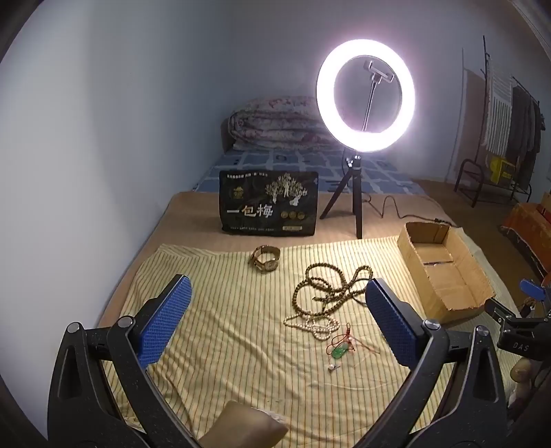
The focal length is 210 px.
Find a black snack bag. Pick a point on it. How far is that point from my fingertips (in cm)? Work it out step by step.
Where the fingertips would meet: pixel (275, 273), depth ≈ 13.1 cm
Black snack bag: pixel (269, 203), depth ≈ 50.1 cm
Forward = object depth - fingertip depth = 50.1 - 13.1 = 37.0 cm
Right of the fingertips ≈ -1.6 cm
Down from the fingertips ≈ -6.8 cm
Distance = sqrt(forward^2 + right^2 + down^2) = sqrt(37.0^2 + (-1.6)^2 + (-6.8)^2) = 37.7 cm
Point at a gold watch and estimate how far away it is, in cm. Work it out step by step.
Position in the image: (264, 258)
Opposite edges: (249, 256), (279, 261)
Size in pixels = sqrt((279 - 249)^2 + (261 - 256)^2) = 30 px
Real size ≈ 6.0 cm
Distance from the camera = focal length * real size / size in pixels = 210 * 6.0 / 30 = 42.0 cm
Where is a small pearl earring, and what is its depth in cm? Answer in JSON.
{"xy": [332, 368], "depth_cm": 23.9}
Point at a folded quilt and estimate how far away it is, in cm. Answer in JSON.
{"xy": [276, 124], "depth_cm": 112.4}
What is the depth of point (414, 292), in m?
0.339
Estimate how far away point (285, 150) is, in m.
1.195
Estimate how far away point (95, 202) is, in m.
0.299
